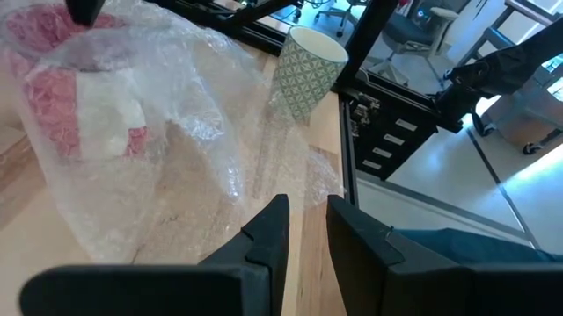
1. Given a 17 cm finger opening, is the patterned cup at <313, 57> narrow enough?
yes
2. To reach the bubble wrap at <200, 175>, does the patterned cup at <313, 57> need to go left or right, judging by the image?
left
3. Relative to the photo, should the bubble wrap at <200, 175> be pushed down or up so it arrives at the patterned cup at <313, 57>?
up
